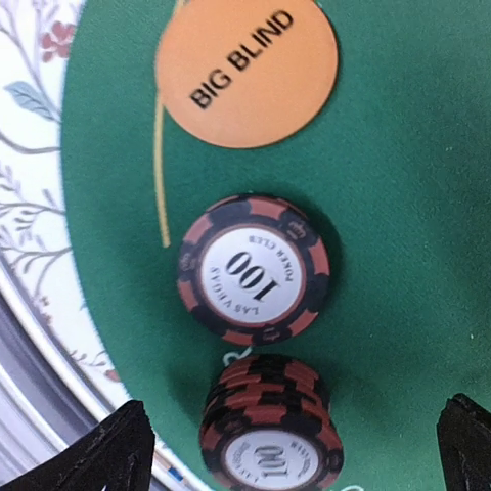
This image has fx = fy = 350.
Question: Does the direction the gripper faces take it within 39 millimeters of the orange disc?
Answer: No.

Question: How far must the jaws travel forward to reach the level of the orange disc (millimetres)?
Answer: Approximately 32 millimeters.

